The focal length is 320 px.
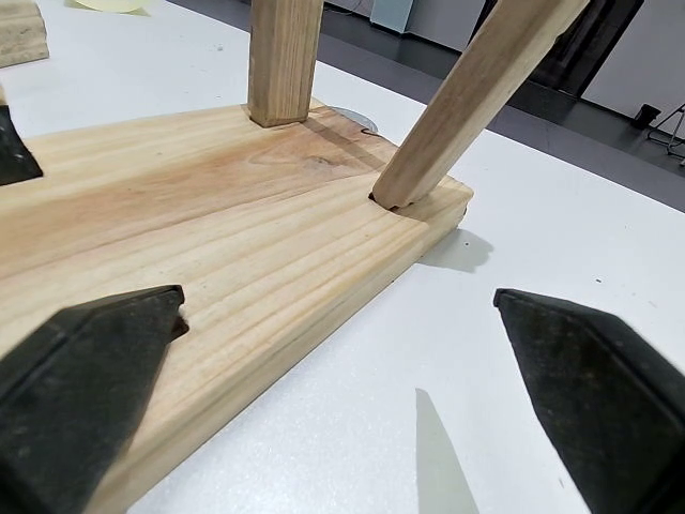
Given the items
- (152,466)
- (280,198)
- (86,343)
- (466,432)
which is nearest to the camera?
(86,343)

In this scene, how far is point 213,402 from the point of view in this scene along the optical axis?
9.2cm

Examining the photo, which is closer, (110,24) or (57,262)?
(57,262)

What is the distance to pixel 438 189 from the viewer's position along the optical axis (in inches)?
7.64

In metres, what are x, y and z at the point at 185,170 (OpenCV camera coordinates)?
(-0.074, -0.050, 0.155)

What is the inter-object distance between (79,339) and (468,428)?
119 millimetres

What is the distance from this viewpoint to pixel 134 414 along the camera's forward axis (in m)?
0.07

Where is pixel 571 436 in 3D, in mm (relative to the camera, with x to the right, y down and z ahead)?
(48, 34, 68)

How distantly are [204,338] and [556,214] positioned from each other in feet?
0.87

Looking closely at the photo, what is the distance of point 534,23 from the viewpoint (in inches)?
4.46

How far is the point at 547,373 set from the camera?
0.07m

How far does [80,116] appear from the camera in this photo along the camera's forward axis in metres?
0.20

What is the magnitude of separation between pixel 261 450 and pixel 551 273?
0.19m

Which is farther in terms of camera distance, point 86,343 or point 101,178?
point 101,178

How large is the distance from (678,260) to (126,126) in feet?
1.26

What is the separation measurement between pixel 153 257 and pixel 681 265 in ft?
1.14

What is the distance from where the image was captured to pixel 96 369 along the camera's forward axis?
63 mm

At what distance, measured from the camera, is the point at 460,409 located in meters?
0.12

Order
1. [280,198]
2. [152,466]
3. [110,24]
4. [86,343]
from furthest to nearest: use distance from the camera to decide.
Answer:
[110,24]
[280,198]
[152,466]
[86,343]

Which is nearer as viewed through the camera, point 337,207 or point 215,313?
point 215,313

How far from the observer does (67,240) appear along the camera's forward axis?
0.11 m

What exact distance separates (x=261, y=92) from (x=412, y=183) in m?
0.11

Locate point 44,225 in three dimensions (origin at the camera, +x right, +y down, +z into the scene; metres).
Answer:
(-0.105, -0.018, 0.115)
